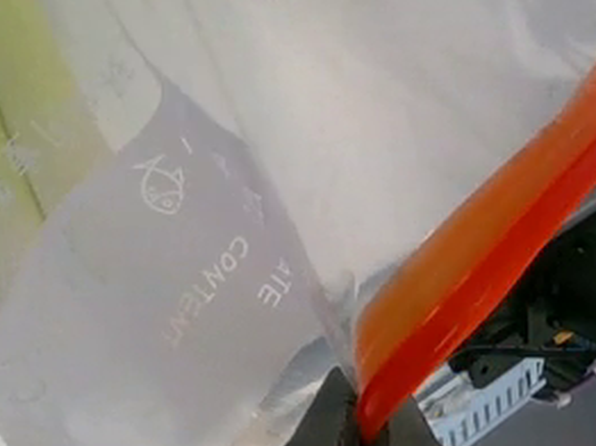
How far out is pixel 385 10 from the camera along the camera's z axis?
441 mm

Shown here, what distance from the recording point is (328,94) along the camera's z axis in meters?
0.44

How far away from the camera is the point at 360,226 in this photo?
0.48 metres

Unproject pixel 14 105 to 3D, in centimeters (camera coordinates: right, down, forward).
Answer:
(-10.5, -4.3, 34.4)

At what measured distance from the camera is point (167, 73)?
38.9cm

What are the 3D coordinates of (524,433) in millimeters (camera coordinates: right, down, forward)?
(168, 156, 639)

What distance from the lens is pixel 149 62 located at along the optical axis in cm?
38.2

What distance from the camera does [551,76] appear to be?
37.8 centimetres

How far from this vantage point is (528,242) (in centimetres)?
12.9

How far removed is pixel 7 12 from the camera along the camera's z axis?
1.103 feet

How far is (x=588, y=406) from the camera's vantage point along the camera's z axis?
26.72 inches
